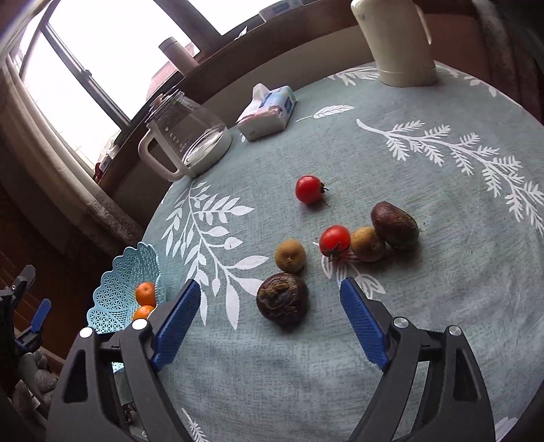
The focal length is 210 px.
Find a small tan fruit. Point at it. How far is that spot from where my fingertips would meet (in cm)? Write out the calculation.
Where the fingertips would meet: pixel (271, 282), depth ≈ 12.9 cm
Small tan fruit: pixel (289, 257), depth ≈ 16.8 cm
Forward = object depth - fingertip depth = 16.8 - 12.9 = 3.9 cm
Right of the fingertips ≈ 1.5 cm
Down from the fingertips ≈ -1.0 cm
Straight-line distance = sqrt(forward^2 + right^2 + down^2) = sqrt(3.9^2 + 1.5^2 + (-1.0)^2) = 4.3 cm
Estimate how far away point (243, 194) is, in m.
0.29
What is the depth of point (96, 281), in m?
1.16
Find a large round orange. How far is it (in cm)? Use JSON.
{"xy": [146, 289], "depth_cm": 24.1}
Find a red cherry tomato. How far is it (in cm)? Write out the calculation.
Pixel: (335, 240)
Edges: (320, 249), (350, 235)
Apparent size = sqrt((350 - 320)^2 + (249 - 235)^2) = 33 px
Physical size ≈ 2.5 cm
Distance = focal length * physical size / apparent size = 210 * 2.5 / 33 = 15.9 cm
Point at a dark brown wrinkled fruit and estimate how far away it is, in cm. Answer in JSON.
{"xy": [282, 296], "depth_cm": 14.9}
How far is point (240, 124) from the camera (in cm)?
37.2
